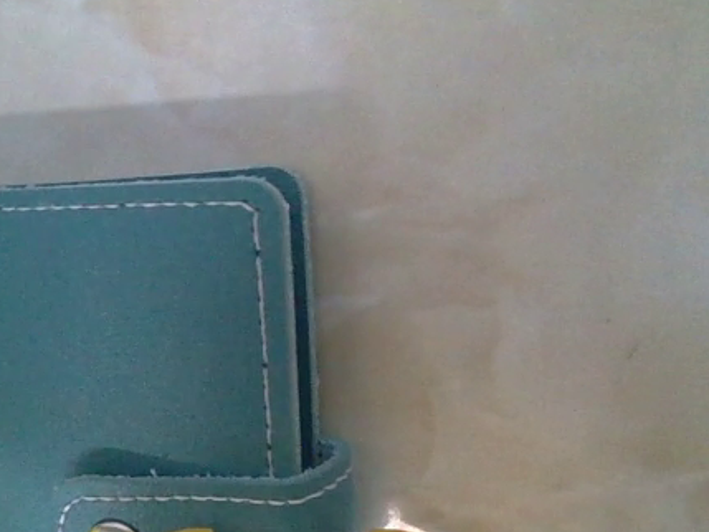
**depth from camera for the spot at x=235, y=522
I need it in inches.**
Estimated at 3.4 in.

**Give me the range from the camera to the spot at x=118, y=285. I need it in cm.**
It's about 8.8 cm away.

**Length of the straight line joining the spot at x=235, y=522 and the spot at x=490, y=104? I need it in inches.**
Somewhere around 2.6 in.

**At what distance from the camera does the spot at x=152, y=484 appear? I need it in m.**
0.088 m.

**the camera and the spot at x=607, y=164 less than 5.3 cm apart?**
No.

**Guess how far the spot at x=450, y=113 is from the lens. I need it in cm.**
Roughly 9.0 cm from the viewpoint.

